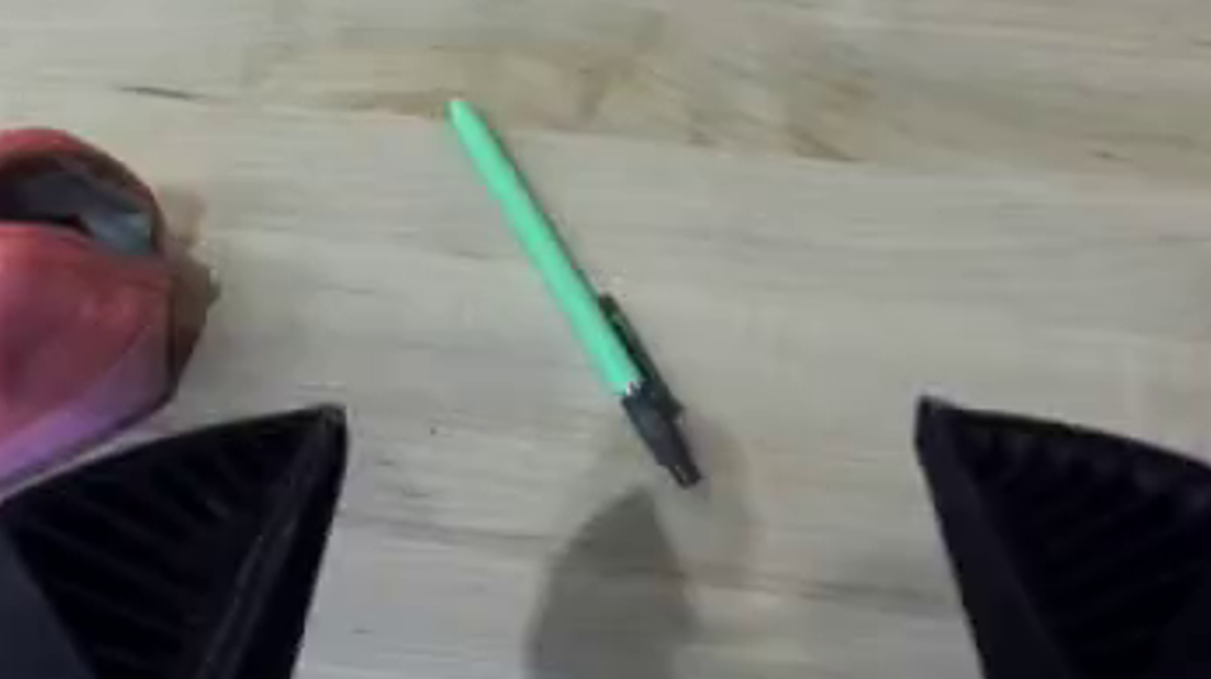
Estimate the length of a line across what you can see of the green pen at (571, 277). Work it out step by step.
Real span: about 14.2 cm
Endpoints: (466, 103), (694, 481)
Span in the image = sqrt((694 - 466)^2 + (481 - 103)^2) = 441 px
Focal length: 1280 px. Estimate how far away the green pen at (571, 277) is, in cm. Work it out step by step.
Distance from the camera = focal length * real span / span in the image = 1280 * 14.2 / 441 = 41.2 cm
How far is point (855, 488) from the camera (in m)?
0.38
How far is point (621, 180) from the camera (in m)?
0.41
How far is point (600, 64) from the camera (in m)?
0.42
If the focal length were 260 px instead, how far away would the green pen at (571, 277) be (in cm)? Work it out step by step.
Distance from the camera = focal length * real span / span in the image = 260 * 14.2 / 441 = 8.4 cm
